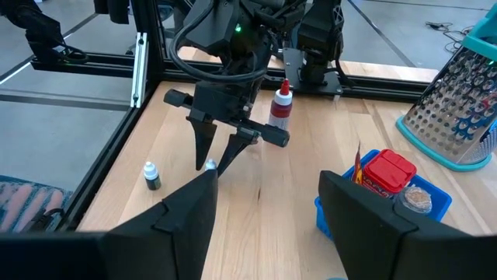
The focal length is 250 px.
Q1. Does aligning the hand with the red-capped bottle involve moving right? (Y/N)
A1. Y

Q2. For alignment with the red packet, is a left correction of the hand required? (Y/N)
A2. N

Q3. How far forward until the jaws are level with the red-capped bottle?
A3. approximately 30.6 cm

